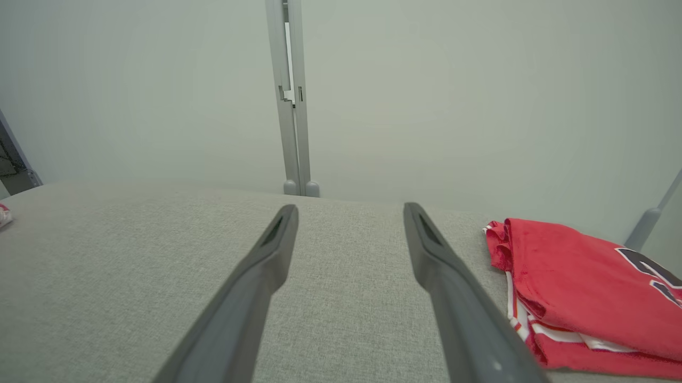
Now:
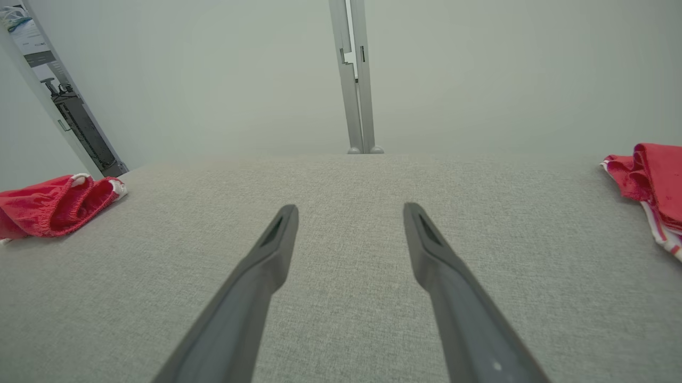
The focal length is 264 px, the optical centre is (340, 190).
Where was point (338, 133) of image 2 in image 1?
[274, 165]
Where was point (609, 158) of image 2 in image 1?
[491, 224]
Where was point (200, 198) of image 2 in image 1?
[89, 236]
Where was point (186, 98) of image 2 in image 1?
[114, 111]
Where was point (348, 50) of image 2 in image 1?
[287, 88]
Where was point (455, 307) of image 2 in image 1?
on the gripper
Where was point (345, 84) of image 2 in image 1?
[282, 115]
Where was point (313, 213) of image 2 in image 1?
[203, 265]
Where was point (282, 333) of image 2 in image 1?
out of view
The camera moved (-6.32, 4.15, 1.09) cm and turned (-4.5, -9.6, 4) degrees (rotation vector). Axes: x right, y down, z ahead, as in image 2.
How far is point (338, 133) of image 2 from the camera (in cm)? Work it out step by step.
In image 1: (274, 165)
Lens distortion: small
Corrected for the turn = (274, 165) rotated by (4.5, 9.6, -4) degrees = (317, 148)
Disparity in x = 317 - 338 = -21 px
Pixels from centre = 317 - 340 = -23 px
Depth = (focal length * move right - pixels from centre * move ahead) / disparity = (264 * (-6.32) - (-23) * 1.09) / (-21) = (-1668.48 - (-25.07)) / (-21) = -1643.41 / (-21) = 78.3 cm
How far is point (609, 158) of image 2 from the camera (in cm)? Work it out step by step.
In image 1: (491, 224)
Lens distortion: too large to triangulate
Depth: about 30.6 cm
